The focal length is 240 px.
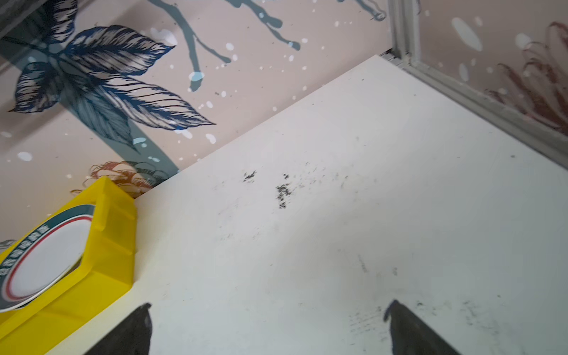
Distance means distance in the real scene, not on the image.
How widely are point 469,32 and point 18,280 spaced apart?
839 mm

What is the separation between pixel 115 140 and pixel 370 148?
52.6 cm

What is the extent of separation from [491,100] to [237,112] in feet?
1.491

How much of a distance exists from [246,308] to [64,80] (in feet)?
1.653

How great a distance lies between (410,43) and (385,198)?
0.352 m

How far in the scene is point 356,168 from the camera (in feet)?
1.190

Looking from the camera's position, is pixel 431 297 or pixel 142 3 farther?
pixel 142 3

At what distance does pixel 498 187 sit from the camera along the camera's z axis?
0.269 metres

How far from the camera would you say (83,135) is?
19.29 inches

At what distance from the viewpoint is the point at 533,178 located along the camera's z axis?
261mm

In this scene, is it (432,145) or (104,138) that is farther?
(104,138)

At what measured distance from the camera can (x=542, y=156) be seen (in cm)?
27.0

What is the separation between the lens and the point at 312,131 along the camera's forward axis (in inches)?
17.92

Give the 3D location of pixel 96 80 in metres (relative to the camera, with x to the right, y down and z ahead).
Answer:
(-0.360, -0.174, 0.439)

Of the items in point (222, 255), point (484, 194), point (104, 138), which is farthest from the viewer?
point (104, 138)

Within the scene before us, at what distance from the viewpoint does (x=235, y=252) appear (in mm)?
361

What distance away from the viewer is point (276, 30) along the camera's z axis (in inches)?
18.25

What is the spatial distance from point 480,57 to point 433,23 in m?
0.105

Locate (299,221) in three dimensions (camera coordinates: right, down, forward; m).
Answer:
(0.021, 0.060, 0.349)

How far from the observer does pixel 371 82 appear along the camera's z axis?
1.530 feet

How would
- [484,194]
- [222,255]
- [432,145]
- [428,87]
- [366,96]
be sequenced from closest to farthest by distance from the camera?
[484,194] < [432,145] < [222,255] < [428,87] < [366,96]

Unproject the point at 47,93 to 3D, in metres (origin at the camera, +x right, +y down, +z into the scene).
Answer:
(-0.449, -0.148, 0.431)
